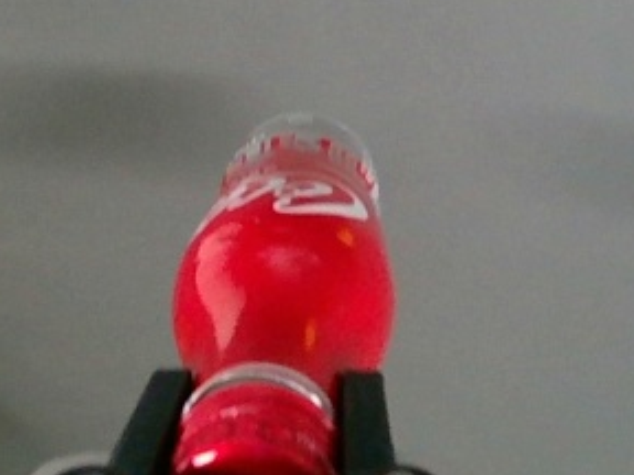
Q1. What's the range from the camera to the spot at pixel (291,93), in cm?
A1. Approx. 51.2 cm.

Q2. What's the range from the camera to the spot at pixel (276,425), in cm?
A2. Approx. 12.3 cm.

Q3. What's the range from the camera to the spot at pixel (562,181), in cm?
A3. Approx. 53.6 cm.

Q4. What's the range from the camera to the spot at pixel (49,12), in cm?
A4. Approx. 49.2 cm.

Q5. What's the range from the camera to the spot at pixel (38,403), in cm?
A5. Approx. 63.0 cm.

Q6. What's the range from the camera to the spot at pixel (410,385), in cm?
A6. Approx. 61.3 cm.

